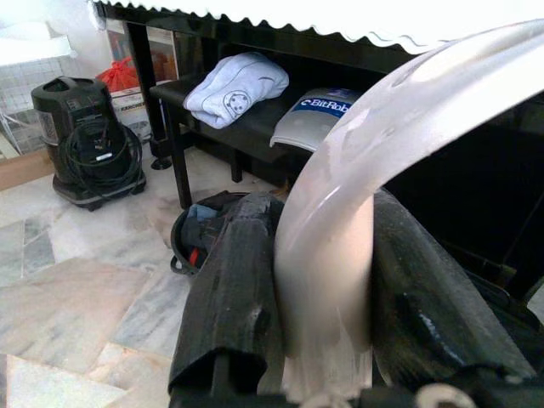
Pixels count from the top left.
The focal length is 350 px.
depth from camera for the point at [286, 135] 655 millimeters
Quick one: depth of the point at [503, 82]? 65 millimeters
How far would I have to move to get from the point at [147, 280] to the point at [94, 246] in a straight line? 241 millimeters
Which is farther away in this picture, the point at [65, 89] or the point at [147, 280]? the point at [65, 89]
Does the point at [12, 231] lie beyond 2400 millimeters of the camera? no
